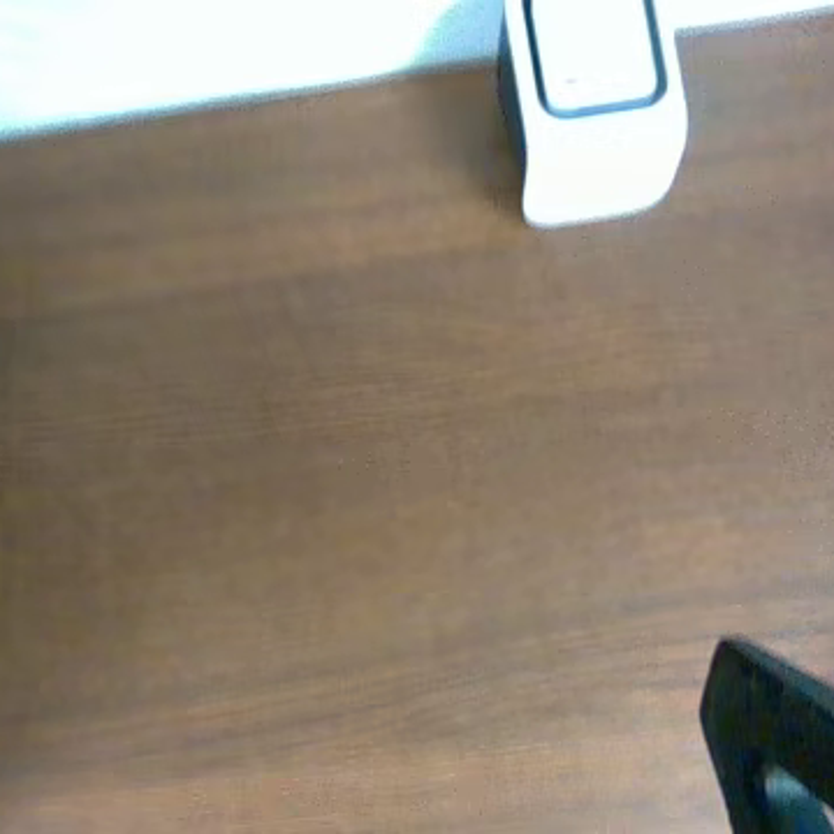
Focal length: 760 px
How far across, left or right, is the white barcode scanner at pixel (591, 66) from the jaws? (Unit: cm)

For the white barcode scanner at pixel (591, 66): 14.3cm to the right.

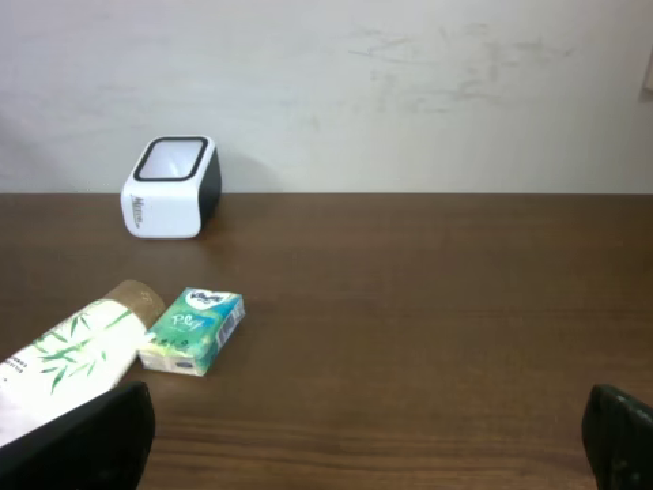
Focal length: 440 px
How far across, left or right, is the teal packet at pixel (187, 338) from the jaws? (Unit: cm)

For the teal packet at pixel (187, 338): 13.3cm to the left.

